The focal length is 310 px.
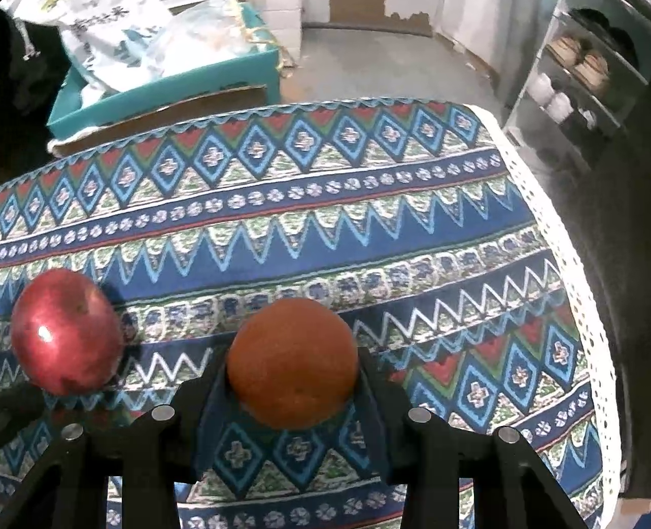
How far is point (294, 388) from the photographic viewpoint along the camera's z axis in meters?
0.089

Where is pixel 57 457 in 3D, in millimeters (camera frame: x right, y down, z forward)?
(-63, 47, 43)

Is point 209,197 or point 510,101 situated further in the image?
point 510,101

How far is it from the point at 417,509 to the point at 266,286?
6.41 inches

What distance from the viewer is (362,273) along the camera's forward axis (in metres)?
0.201

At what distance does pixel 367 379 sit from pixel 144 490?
0.233ft

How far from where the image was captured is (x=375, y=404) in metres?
0.082

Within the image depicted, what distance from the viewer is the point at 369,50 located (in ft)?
3.704

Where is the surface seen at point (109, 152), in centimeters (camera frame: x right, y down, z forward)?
(-18.0, -9.9, 20.7)

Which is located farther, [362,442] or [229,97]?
[229,97]

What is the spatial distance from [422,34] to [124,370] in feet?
6.112

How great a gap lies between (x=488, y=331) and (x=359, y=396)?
0.412 ft

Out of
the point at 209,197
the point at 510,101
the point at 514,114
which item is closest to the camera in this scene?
the point at 209,197

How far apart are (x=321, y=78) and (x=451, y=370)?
3.548 ft

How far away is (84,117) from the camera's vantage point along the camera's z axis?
0.298 m

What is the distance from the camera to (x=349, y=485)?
140 mm

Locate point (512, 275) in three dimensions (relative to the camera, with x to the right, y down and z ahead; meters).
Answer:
(0.130, 0.007, 0.190)

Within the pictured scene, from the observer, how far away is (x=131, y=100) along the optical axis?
31.7cm

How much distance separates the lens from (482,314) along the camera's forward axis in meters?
0.184

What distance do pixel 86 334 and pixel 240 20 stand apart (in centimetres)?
39.0

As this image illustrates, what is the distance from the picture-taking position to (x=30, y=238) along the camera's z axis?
18.2 cm

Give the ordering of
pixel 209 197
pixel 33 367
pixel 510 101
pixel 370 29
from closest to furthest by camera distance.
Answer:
pixel 33 367, pixel 209 197, pixel 510 101, pixel 370 29
